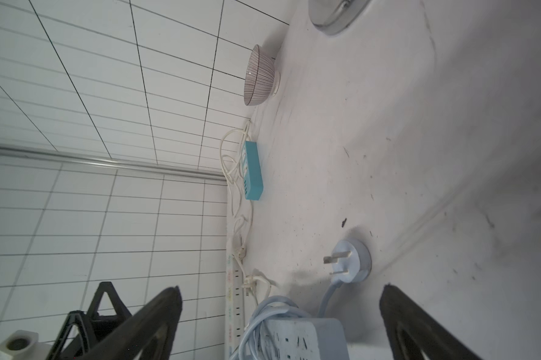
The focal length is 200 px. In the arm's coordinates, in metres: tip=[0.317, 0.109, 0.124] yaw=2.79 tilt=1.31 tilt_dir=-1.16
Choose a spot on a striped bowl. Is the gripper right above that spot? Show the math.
Striped bowl: pixel (260, 77)
Going straight down, the gripper lands at: (438, 285)
Gap right in the image ≈ -0.217 m
Gap up in the image ≈ 0.319 m
Image right, in the arm's axes = (cos(yaw), sin(yaw)) = (cos(2.79), sin(2.79)) = (-0.939, 0.344)
Image up, in the arm's axes = (-sin(yaw), cos(yaw)) = (-0.344, -0.939)
Move = gap right × image right + gap up × image up = -0.217 × (-0.939, 0.344) + 0.319 × (-0.344, -0.939) = (0.094, -0.374) m
New position = tip + move = (0.317, 0.109) + (0.094, -0.374) = (0.411, -0.265) m
Length of the move = √(0.094² + (-0.374)²) = 0.386 m
Lined up (within 0.02 m)? 0.386 ≥ 0.02, so no
